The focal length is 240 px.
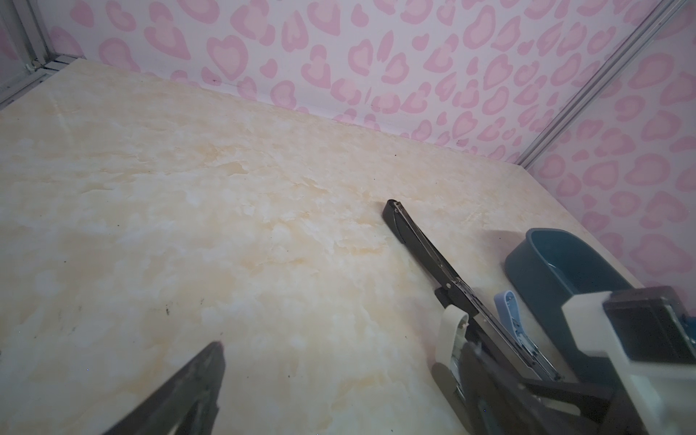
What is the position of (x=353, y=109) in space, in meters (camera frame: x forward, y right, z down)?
(0.597, 0.035, -0.246)

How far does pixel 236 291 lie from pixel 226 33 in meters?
0.456

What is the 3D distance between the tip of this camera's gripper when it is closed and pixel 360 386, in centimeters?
16.1

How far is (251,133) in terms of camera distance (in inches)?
16.83

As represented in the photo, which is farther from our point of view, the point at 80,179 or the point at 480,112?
the point at 480,112

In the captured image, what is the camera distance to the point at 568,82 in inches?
25.72

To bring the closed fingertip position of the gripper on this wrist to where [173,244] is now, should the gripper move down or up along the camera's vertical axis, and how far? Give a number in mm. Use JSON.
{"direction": "up", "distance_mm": 24}

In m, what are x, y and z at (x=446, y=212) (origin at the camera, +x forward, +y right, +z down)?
(0.461, 0.203, -0.007)

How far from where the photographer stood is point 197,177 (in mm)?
324

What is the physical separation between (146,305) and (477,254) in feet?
1.462

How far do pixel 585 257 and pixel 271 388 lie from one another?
51.7 cm

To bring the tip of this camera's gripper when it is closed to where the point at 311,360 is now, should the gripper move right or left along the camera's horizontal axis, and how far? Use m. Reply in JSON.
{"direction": "left", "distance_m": 0.024}

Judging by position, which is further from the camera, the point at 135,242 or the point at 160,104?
the point at 160,104

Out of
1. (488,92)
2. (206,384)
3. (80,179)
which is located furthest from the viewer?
(488,92)

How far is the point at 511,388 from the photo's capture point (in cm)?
6.7

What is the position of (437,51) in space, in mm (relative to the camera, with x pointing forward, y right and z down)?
(545, 221, -347)

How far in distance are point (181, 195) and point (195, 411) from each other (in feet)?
0.898

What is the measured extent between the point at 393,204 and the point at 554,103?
26.97 inches

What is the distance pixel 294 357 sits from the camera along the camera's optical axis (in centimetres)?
22.1

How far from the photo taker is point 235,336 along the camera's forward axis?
217 millimetres

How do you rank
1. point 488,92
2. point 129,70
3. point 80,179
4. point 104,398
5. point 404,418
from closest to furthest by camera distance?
1. point 104,398
2. point 404,418
3. point 80,179
4. point 129,70
5. point 488,92

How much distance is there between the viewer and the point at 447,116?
2.169ft

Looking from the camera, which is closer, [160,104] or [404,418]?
[404,418]

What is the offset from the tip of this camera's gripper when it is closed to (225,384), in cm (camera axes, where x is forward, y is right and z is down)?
(9.9, -8.9, 7.3)

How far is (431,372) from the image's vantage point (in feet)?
0.828

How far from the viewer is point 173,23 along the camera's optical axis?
430 mm

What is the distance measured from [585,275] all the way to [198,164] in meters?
0.634
